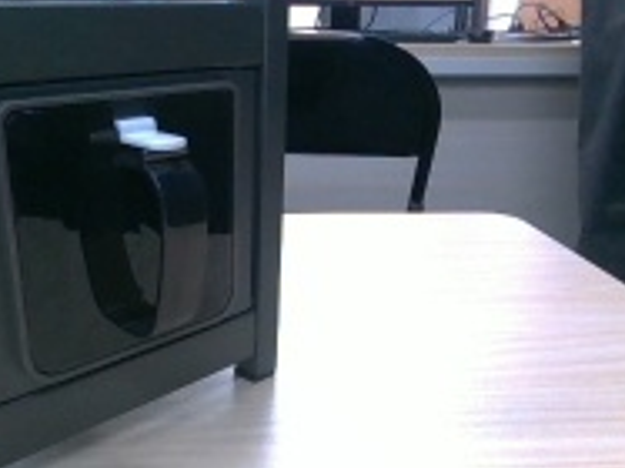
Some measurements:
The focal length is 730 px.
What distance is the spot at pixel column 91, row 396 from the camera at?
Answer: 7.1 in
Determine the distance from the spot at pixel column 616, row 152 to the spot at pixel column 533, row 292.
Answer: 43.0 in
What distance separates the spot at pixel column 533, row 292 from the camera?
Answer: 12.8 in
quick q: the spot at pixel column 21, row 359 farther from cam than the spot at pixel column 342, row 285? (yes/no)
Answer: No
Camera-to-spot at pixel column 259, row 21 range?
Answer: 7.9 in
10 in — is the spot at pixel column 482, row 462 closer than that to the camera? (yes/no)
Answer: Yes
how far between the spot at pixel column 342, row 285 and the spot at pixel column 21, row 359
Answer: 7.2 in
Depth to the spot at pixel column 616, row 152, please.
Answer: 51.9 in
